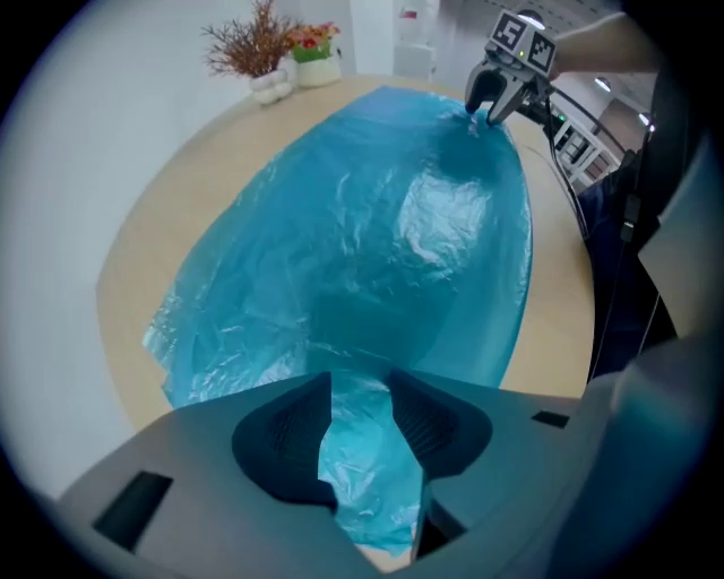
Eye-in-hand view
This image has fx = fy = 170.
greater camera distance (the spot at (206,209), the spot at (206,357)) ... The spot at (206,209)
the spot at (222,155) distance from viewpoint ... 213 millimeters
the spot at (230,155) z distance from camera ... 207 millimeters
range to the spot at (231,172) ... 188 millimeters
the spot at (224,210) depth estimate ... 151 millimeters
